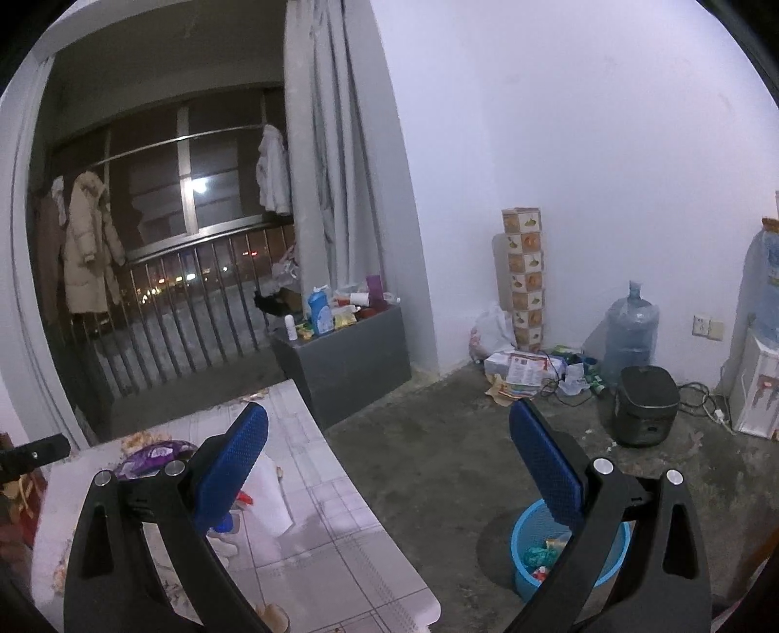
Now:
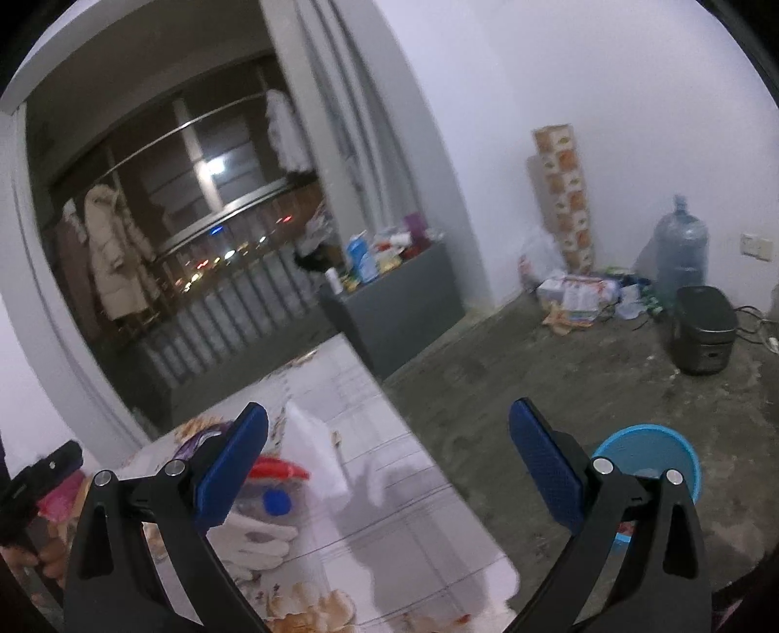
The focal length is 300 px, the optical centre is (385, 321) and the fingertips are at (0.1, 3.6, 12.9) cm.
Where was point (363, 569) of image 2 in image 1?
[298, 588]
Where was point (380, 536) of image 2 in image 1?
[314, 561]
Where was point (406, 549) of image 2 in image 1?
[337, 574]
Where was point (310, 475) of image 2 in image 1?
[253, 501]
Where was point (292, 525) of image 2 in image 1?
[233, 543]
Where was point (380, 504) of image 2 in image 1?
[315, 533]
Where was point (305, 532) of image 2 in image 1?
[244, 551]
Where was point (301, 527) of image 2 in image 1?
[240, 546]
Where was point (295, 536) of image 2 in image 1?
[235, 553]
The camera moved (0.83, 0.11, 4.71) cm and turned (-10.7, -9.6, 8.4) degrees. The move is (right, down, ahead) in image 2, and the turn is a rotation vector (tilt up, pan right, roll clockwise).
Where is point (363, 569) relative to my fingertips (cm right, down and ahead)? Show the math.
Same point in image 1: (298, 588)
Lens distortion: too large to triangulate
Depth by eye: about 20.3 cm
Right of the camera: about -2.0 cm
Down from the camera: about 22.5 cm
Offset = (right, down, depth) - fingertips = (-2.0, 22.5, 20.3) - (0.1, 3.6, 12.9) = (-2.1, 18.9, 7.4) cm
Between the fingers? no
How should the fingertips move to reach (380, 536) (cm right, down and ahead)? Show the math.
Same point in image 1: (314, 561)
Lens distortion: too large to triangulate
Depth by eye: about 23.3 cm
Right of the camera: about -0.5 cm
Down from the camera: about 20.5 cm
Offset = (right, down, depth) - fingertips = (-0.5, 20.5, 23.3) - (0.1, 3.6, 12.9) = (-0.6, 16.9, 10.4) cm
Between the fingers? no
